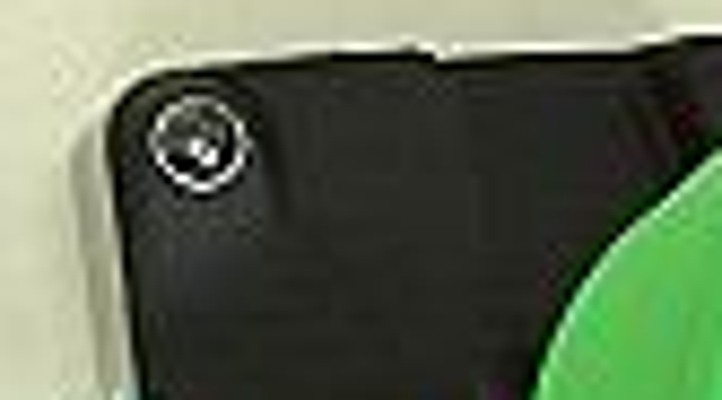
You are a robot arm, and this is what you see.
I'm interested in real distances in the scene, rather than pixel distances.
pixel [665, 82] → pixel [65, 56] length: 0.54 m
camera-to-pixel [221, 221] distance: 0.46 m
camera depth of pixel [195, 369]: 0.43 m
pixel [221, 221] ↔ pixel [561, 360] distance: 0.32 m
proximity winner pixel [691, 134] vs pixel [395, 386]: Pixel [395, 386]
camera proximity pixel [561, 360] vs pixel [665, 82]: Pixel [561, 360]
